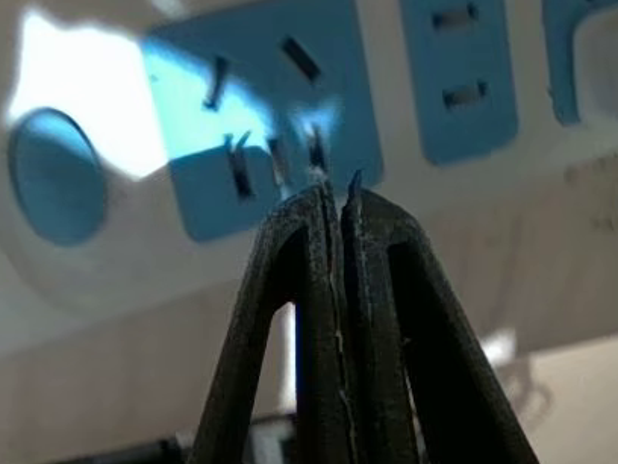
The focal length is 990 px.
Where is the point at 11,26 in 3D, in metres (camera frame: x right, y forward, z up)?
(-0.045, 0.146, 0.031)

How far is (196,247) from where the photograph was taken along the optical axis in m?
0.165

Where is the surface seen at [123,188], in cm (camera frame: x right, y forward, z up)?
(-3.0, 15.8, 0.7)

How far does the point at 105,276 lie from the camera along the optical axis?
161mm

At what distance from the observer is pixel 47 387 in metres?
0.179

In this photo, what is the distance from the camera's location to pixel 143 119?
0.512 ft

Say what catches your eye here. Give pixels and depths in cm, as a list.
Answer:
- power strip (250, 108): 16.1 cm

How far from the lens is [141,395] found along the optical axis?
185 mm

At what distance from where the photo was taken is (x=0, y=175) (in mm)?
151

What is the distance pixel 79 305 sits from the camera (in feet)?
0.533

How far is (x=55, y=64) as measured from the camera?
0.150 m
